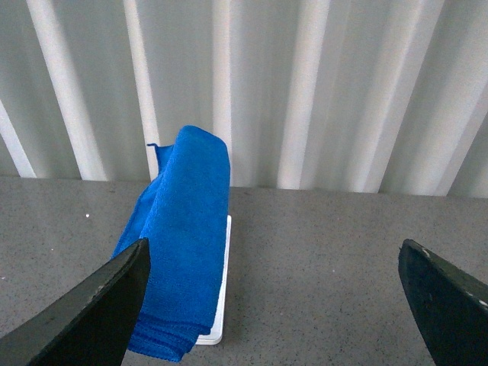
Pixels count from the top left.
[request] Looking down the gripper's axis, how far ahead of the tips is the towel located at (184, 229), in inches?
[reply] ~6.7 in
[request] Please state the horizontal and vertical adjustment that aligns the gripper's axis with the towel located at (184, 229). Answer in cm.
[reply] left 6.9 cm, then down 12.3 cm
